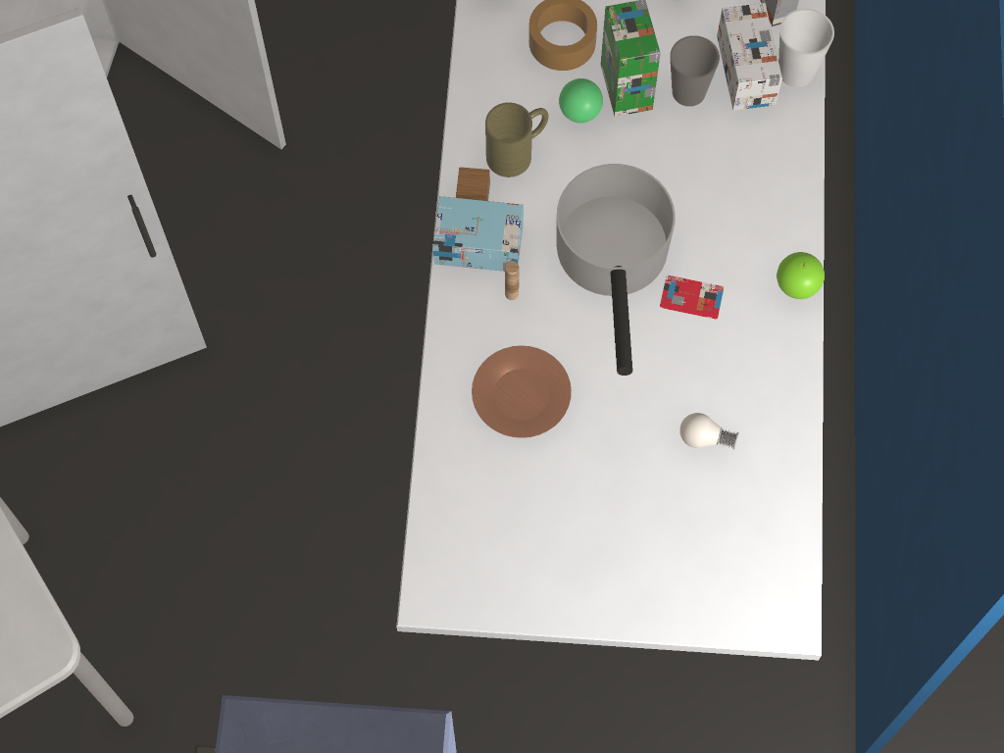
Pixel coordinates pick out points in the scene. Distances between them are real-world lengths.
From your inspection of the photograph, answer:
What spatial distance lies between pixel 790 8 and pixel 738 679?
3.672 feet

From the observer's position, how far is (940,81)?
9.089 ft

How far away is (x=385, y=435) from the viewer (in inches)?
132.03

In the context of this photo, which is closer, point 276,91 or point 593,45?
point 593,45

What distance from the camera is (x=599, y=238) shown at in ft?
9.112

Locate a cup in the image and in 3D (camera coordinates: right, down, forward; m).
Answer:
[692, 69], at (0.291, -0.468, 2.864)

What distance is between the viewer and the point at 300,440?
10.993 feet

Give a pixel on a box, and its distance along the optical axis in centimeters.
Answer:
(629, 57), 271.5 centimeters

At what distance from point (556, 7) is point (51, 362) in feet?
3.502

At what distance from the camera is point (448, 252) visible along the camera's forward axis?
272.4 centimetres

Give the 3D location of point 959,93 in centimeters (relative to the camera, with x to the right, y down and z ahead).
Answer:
(64.0, -39.6, 263.0)

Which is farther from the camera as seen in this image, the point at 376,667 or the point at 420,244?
the point at 420,244

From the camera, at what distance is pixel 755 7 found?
2.844 m

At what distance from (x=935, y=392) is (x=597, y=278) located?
1.657ft

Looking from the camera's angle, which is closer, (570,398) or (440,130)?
(570,398)

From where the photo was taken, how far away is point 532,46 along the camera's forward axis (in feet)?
9.454

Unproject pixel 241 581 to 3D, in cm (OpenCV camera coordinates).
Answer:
(-45.0, 35.5, 325.1)

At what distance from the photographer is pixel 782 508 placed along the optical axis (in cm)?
261.9

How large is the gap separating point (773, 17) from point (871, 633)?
100.2 cm
